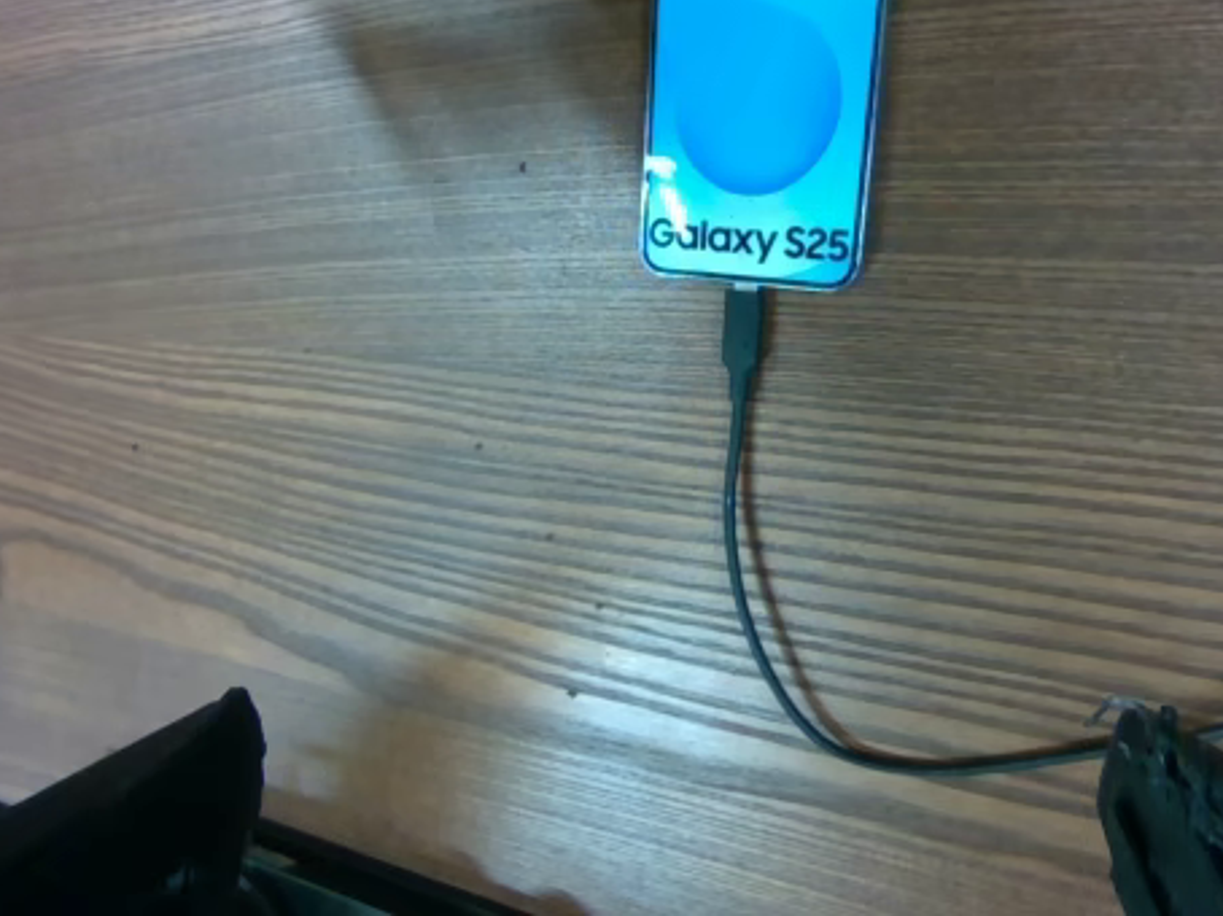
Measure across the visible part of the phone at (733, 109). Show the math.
True size: about 6.7 cm
Opposite edges: (650, 103), (873, 119)
Size in pixels = sqrt((873 - 650)^2 + (119 - 103)^2) = 224 px
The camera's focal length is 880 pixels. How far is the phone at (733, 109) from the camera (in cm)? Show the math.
Depth = focal length * true size / size in pixels = 880 * 6.7 / 224 = 26.3 cm
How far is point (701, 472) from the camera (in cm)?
28.8
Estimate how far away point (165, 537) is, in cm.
41.0
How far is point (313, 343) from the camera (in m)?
0.347
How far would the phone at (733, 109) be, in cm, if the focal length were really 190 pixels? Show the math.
Depth = focal length * true size / size in pixels = 190 * 6.7 / 224 = 5.7 cm
